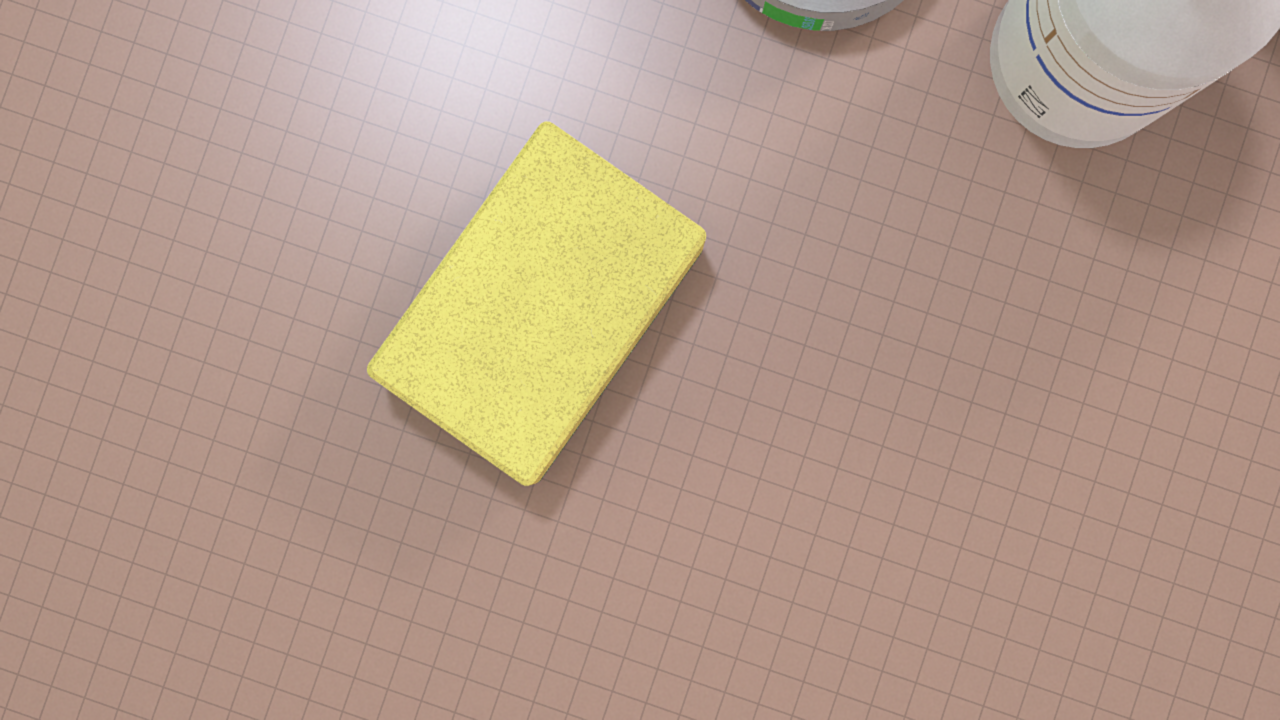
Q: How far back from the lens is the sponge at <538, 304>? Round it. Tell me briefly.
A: 59 cm, roughly.
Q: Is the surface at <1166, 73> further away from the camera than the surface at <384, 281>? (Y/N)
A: N
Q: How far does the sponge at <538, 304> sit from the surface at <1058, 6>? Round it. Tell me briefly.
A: Approximately 19 cm.
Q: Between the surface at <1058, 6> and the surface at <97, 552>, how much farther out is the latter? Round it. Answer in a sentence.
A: The surface at <97, 552> sits 9 cm further back.
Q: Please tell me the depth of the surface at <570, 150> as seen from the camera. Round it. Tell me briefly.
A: 60 cm, roughly.
